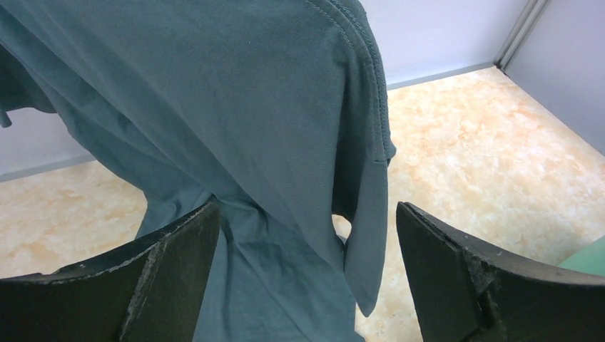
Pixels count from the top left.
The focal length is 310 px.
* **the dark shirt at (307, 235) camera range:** 315 mm
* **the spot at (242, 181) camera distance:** 330 mm
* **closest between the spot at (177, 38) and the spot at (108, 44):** The spot at (177, 38)
